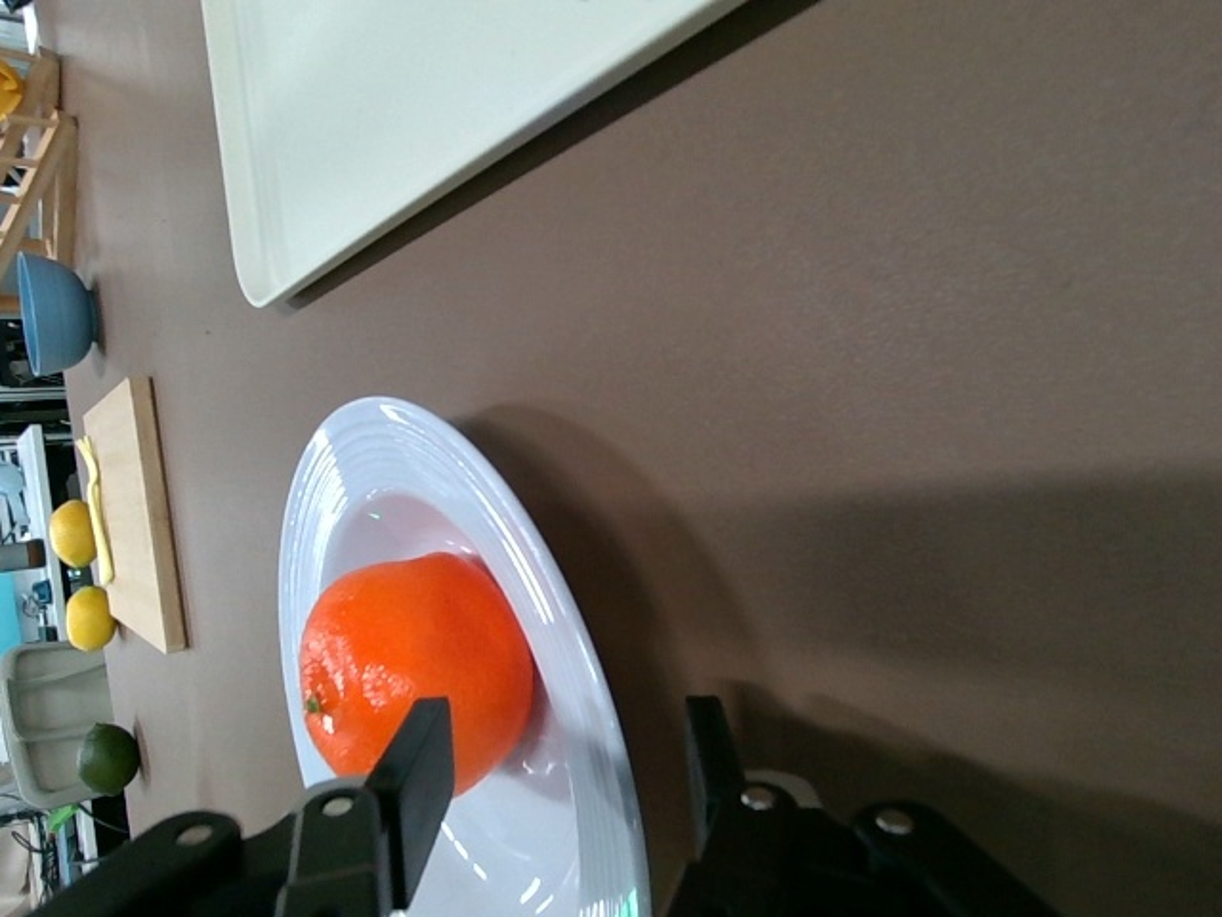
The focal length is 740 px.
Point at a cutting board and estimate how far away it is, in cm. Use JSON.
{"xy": [121, 425], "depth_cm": 68.4}
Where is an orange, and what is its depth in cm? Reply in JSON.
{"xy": [401, 631], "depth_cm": 19.7}
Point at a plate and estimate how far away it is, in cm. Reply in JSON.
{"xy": [541, 839], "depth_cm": 21.8}
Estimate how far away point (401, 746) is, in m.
0.14
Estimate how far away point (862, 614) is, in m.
0.15
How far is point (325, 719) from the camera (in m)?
0.20
